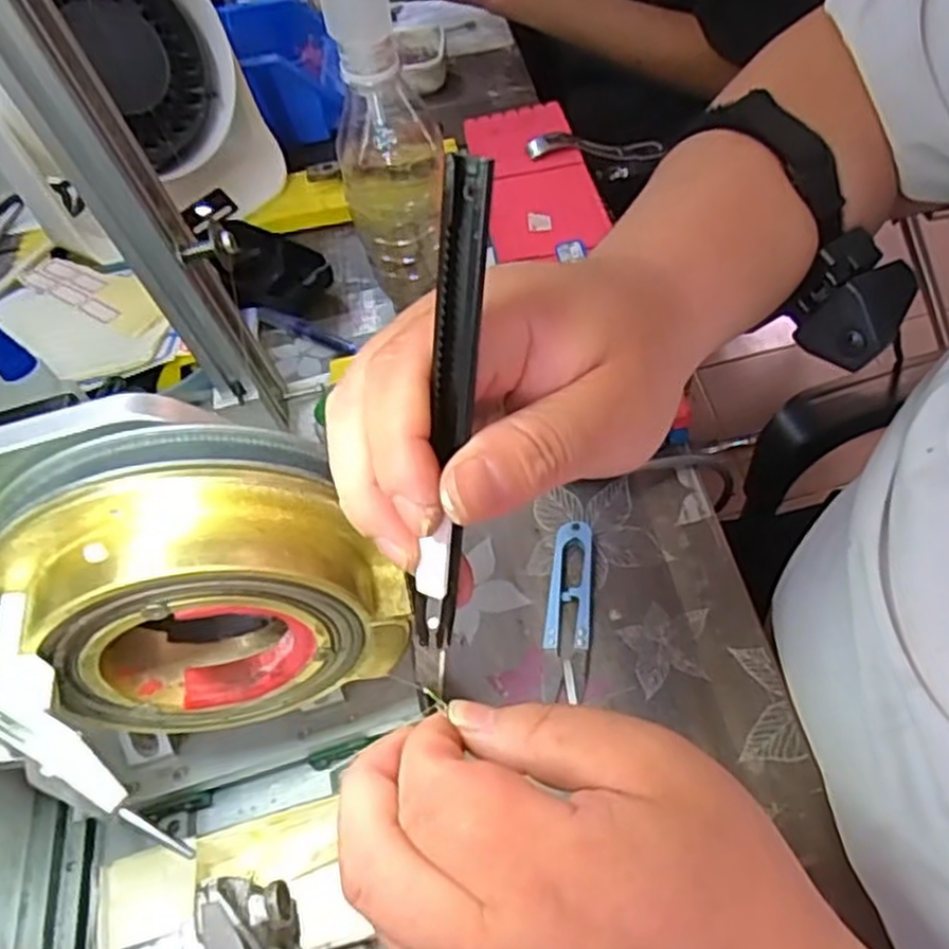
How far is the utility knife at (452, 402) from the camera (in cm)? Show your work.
Opposite edges: (471, 155), (431, 656)
Actual span across the line of sight ≈ 12.2 cm
Span in the image = √((471 - 431)² + (656 - 155)²) = 503 px
Focal length ≈ 790 px
Depth = focal length × actual span / span in the image = 790 × 12.2 / 503 = 19.2 cm
